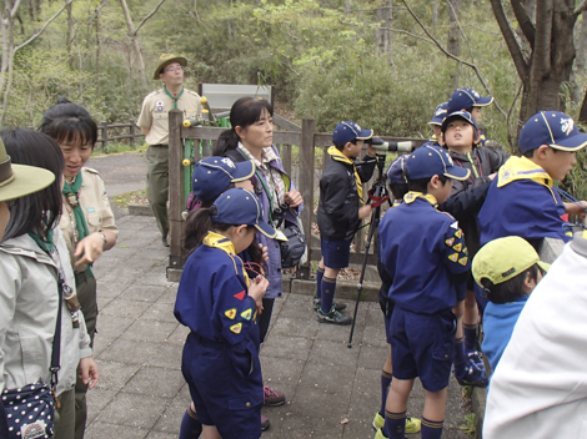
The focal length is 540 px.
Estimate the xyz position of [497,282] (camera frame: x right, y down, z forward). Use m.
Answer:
(0.82, 0.25, 2.15)

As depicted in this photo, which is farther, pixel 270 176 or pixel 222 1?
pixel 222 1

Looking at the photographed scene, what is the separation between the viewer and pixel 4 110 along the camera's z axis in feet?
32.8

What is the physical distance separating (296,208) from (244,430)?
1907mm

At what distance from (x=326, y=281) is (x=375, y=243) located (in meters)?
0.80

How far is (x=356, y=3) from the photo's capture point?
19.8 metres

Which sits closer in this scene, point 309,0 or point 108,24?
point 309,0

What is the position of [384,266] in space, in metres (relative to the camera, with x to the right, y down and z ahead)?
(0.51, 0.26, 3.01)

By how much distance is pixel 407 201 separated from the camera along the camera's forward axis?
288 centimetres

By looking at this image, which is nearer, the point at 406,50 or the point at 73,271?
the point at 73,271

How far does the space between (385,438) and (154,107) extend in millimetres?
4472

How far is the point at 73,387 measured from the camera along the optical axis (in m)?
2.31

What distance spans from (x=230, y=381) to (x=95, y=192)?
4.43 ft

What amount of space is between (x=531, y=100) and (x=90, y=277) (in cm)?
361

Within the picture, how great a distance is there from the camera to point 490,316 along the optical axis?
225 cm

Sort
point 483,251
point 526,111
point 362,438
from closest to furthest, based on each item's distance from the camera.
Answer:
point 483,251, point 362,438, point 526,111

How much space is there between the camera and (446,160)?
2949 mm

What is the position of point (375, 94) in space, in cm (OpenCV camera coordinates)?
(172, -263, 1130)

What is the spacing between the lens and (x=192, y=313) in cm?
243

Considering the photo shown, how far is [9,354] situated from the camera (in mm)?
1969

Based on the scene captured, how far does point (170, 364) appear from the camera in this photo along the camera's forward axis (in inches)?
164

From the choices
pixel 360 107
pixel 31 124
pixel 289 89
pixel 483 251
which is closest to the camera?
pixel 483 251

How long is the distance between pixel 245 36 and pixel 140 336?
23.5 metres
